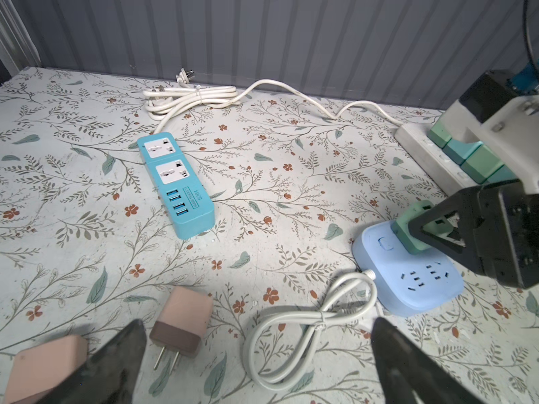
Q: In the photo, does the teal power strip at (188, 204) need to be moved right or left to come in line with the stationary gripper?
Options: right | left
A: right
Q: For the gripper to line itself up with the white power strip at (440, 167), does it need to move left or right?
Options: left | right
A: right
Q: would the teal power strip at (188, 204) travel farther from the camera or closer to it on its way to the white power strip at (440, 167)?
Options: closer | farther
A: farther
